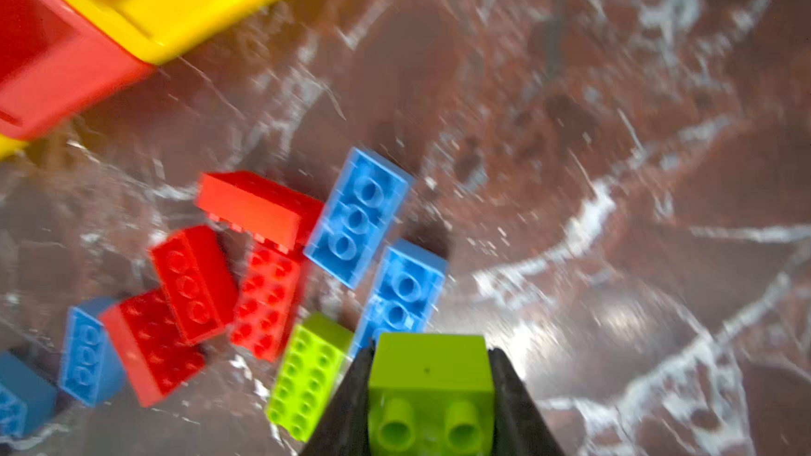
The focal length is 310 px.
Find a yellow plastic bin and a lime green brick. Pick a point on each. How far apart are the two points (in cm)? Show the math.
Yellow plastic bin: pixel (163, 9), depth ≈ 16.2 cm
Lime green brick: pixel (430, 375), depth ≈ 7.7 cm
Offset in the image plane ≈ 18.7 cm
Depth offset = 16.2 - 7.7 = 8.5 cm
Total distance = √(offset in the image plane² + depth offset²) = √(18.7² + 8.5²) = 20.5 cm
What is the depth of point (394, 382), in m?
0.075
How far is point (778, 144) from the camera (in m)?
0.143
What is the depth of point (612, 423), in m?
0.169
